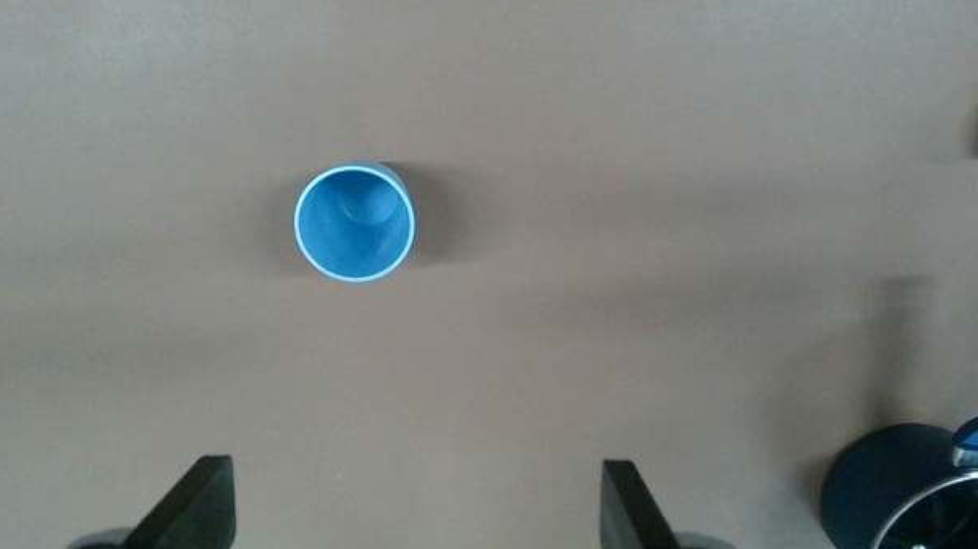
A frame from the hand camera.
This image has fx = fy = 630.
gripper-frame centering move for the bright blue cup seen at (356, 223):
left 2.9 in, then up 1.5 in
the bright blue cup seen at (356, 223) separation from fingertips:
14.4 in
